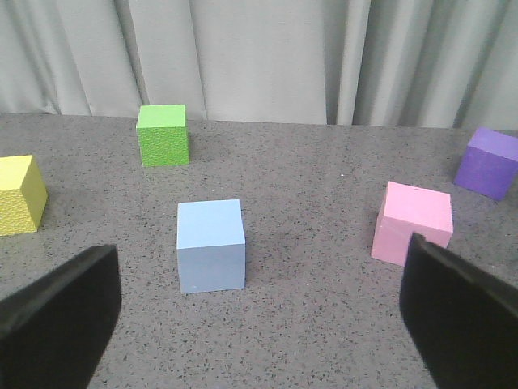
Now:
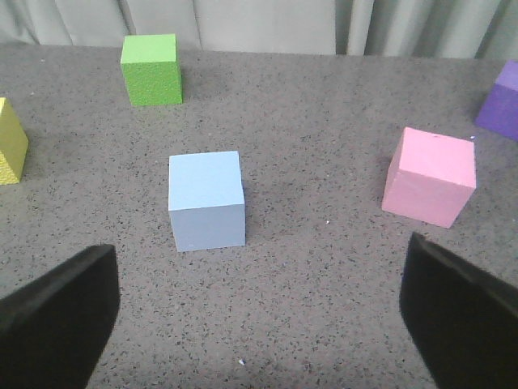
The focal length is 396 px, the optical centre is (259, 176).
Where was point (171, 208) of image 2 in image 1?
[178, 248]
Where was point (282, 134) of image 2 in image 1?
[278, 191]
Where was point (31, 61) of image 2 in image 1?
[53, 128]
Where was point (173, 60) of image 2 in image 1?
[183, 125]
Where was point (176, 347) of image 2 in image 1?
[177, 380]
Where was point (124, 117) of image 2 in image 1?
[135, 176]
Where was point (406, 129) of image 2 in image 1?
[389, 182]
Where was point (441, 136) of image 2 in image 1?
[420, 189]
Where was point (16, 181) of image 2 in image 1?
[34, 230]
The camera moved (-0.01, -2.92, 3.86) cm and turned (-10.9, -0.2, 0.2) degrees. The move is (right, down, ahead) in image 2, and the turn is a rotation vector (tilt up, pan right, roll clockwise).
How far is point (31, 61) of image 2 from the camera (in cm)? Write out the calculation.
Match in image 1: (53, 128)
Lens distortion: small
With the camera's turn undone = (53, 128) rotated by (10.9, 0.2, -0.2) degrees = (46, 50)
Disparity in x = 46 − 31 = 15 px
Pixels from centre = 46 − 259 = -213 px
Depth = (focal length × move right − pixels from centre × move ahead) / disparity = (396 × (-0.01) − (-213) × 3.86) / 15 = (-3.96 − (-822.18)) / 15 = 818.22 / 15 = 54.5 cm
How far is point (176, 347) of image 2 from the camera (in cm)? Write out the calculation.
Match in image 1: (177, 380)
Lens distortion: small
With the camera's turn undone = (177, 380) rotated by (10.9, 0.2, -0.2) degrees = (185, 292)
Disparity in y = 292 − 347 = -55 px
Pixels from centre = 292 − 176 = 116 px
Depth = (focal length × move down − pixels from centre × move ahead) / disparity = (396 × (-2.92) − 116 × 3.86) / (-55) = (-1156.32 − 447.76) / (-55) = -1604.08 / (-55) = 29.2 cm
